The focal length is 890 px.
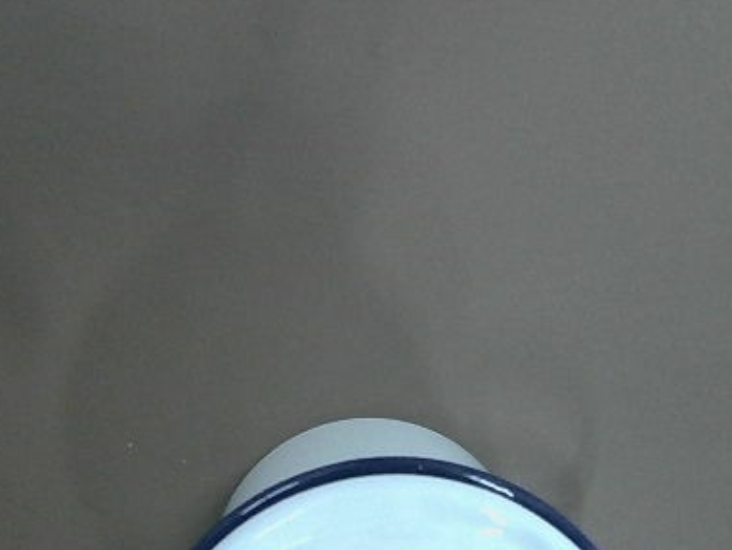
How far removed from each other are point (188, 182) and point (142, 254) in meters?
0.027

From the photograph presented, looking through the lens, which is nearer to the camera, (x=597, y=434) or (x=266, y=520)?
(x=266, y=520)

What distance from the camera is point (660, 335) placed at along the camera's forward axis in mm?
284

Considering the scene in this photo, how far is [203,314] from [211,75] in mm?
74

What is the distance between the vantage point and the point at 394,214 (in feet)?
0.918

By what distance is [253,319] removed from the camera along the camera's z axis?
0.277 m

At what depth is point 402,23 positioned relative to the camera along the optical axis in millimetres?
280

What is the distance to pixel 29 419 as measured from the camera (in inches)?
10.73

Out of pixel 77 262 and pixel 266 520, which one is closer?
pixel 266 520

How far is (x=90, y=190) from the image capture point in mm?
274

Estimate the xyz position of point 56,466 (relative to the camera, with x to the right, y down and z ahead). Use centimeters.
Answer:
(-9.7, 6.0, 27.3)

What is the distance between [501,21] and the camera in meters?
0.282

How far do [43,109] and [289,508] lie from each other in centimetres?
16.3

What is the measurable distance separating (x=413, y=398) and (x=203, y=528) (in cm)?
7.8

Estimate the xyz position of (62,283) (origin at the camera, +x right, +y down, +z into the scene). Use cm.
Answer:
(-9.4, 0.3, 27.4)

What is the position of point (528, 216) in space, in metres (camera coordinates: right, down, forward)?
(0.051, -0.018, 0.282)

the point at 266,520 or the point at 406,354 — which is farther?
the point at 406,354

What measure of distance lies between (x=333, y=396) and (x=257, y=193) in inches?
2.67

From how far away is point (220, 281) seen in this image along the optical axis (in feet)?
0.907

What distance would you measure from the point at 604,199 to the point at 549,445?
8.0 cm

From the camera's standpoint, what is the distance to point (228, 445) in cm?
27.6
